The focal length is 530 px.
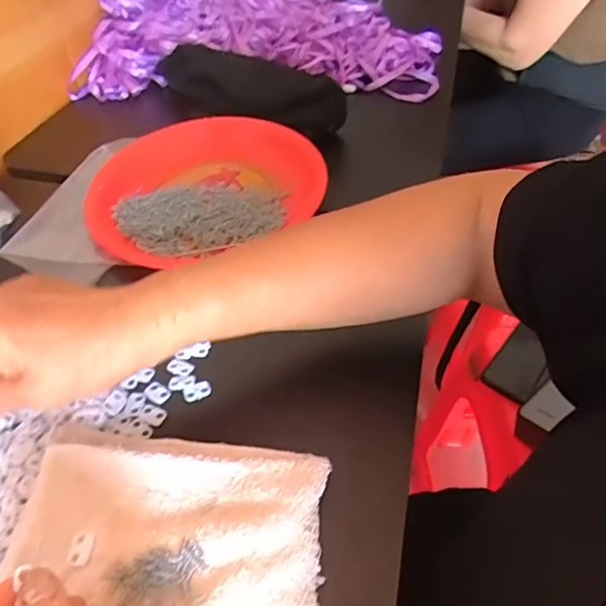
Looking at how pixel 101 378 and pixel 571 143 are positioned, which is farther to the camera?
pixel 571 143

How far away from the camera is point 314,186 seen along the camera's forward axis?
20.27 inches

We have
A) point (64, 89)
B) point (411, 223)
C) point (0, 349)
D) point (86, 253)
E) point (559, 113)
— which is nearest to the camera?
point (0, 349)

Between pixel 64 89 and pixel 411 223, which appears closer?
pixel 411 223

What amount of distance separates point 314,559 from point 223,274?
166 millimetres

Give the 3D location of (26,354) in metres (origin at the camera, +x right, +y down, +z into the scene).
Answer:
(-0.141, 0.026, 0.271)

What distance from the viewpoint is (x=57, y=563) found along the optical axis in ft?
0.96

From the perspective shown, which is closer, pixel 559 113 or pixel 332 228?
pixel 332 228

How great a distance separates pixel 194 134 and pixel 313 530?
0.43 m

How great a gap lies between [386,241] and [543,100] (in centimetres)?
89.6

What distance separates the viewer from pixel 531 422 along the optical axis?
627 millimetres

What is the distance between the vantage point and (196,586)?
0.916 ft

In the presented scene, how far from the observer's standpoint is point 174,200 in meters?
0.53

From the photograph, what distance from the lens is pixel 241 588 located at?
0.891ft

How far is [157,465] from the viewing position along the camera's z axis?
1.063 feet

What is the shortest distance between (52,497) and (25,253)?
0.24m

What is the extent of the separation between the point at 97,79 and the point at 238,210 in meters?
0.36

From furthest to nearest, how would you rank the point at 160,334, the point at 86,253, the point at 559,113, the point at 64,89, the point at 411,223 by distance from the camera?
1. the point at 559,113
2. the point at 64,89
3. the point at 86,253
4. the point at 411,223
5. the point at 160,334

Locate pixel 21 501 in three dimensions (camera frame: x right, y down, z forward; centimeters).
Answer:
(-17.1, 12.1, 32.3)

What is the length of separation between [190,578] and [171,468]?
0.07 meters

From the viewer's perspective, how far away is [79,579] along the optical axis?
11.13 inches

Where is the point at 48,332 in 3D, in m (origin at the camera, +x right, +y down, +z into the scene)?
(-0.132, 0.015, 0.277)

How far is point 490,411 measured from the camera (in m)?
0.75
